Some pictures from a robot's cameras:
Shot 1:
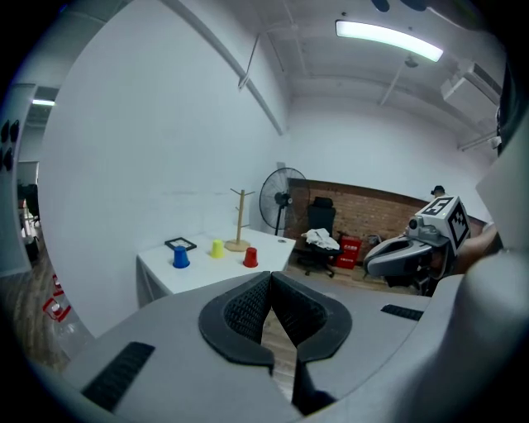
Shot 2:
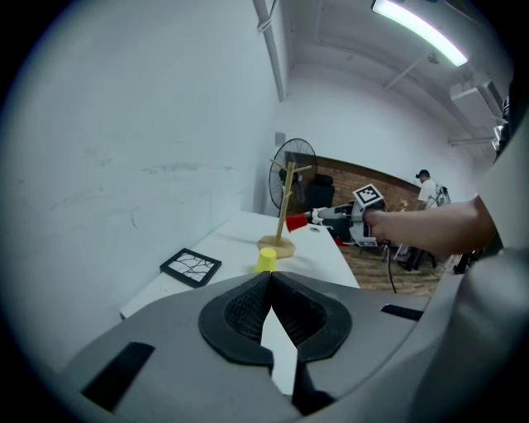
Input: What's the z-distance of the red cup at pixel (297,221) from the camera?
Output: 0.47 meters.
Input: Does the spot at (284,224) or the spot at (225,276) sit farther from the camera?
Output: The spot at (284,224).
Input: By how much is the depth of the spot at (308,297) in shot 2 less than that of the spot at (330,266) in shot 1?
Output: 1.94 meters.
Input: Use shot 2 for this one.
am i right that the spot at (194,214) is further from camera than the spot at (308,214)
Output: No.
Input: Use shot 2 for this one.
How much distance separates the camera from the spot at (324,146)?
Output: 1.75 meters.
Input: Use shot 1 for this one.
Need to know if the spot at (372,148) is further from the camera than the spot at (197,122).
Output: Yes.
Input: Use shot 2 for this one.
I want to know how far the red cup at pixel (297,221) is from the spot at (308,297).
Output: 0.42 meters.
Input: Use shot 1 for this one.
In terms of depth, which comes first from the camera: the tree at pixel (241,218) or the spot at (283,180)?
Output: The tree at pixel (241,218).
